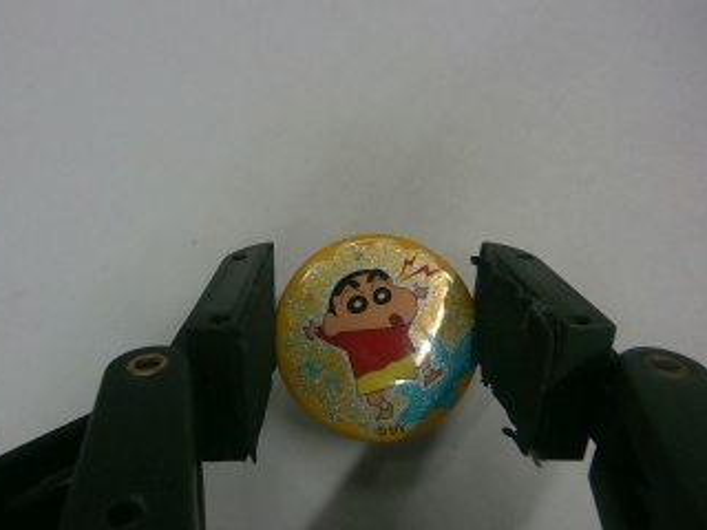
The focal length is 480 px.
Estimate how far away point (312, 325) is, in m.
0.09
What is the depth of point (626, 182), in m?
0.14
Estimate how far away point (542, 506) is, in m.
0.11
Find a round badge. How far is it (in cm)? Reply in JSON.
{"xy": [374, 314], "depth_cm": 9.0}
